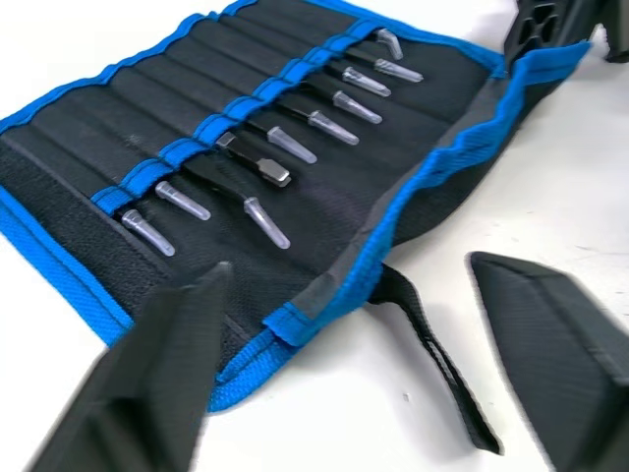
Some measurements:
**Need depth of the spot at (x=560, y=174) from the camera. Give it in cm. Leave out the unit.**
16.3

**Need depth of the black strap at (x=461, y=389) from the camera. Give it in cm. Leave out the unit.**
10.8

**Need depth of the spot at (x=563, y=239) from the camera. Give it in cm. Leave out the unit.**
14.3

